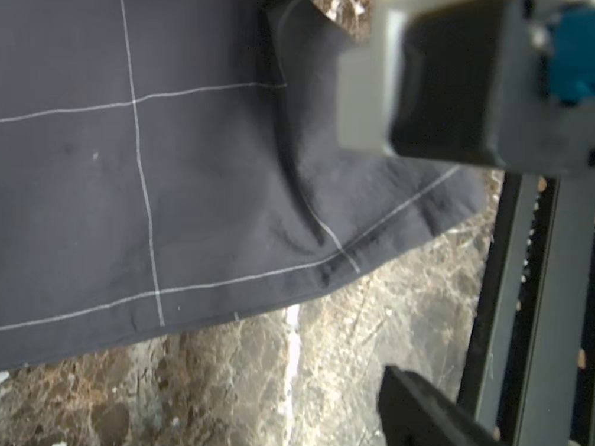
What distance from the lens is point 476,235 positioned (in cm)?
23.1

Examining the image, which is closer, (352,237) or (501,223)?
(352,237)

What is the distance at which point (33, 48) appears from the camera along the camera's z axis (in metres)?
0.18

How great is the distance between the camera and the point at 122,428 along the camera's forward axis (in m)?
0.16

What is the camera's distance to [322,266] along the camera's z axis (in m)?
0.20

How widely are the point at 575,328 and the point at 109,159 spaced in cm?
23.4

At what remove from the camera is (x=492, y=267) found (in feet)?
0.75

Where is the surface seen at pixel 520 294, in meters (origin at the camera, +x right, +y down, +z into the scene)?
(0.102, 0.030, 0.230)

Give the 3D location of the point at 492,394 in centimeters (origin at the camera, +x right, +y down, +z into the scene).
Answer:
(8.0, 6.8, 21.2)

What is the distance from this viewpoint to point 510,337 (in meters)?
0.22

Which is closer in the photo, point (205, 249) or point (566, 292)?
point (205, 249)

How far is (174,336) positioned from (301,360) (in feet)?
0.19

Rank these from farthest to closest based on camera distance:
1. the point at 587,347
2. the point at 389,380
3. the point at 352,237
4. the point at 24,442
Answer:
1. the point at 587,347
2. the point at 352,237
3. the point at 24,442
4. the point at 389,380

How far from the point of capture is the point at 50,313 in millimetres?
159

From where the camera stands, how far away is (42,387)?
0.15 metres

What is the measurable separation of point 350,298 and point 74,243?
0.13 m

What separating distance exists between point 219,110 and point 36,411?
152mm

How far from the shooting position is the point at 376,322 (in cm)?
20.5

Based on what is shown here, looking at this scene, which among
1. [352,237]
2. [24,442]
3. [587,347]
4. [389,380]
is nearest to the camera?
[389,380]

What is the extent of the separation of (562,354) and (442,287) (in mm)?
57

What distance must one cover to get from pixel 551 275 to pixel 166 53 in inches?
8.73

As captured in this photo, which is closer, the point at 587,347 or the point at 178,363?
the point at 178,363

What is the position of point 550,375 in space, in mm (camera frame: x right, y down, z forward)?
(108, 62, 223)
